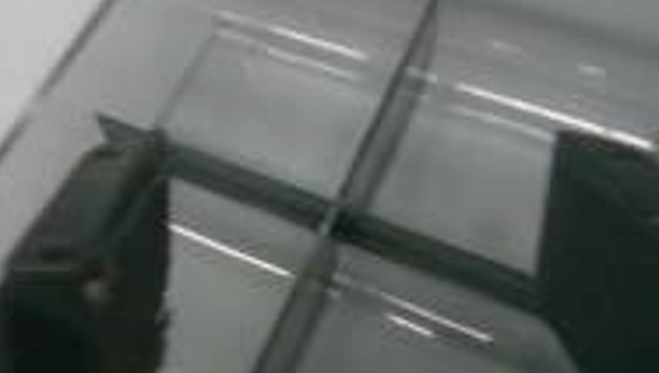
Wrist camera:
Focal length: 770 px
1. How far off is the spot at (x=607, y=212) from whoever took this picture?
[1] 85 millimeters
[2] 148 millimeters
1
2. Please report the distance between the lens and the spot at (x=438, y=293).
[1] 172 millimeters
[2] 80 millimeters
1
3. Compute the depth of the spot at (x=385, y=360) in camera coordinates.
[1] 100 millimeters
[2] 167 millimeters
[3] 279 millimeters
2
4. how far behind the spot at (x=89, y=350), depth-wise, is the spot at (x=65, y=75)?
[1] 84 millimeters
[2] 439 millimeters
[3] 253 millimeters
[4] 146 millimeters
1
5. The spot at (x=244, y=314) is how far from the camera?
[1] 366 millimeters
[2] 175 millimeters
2
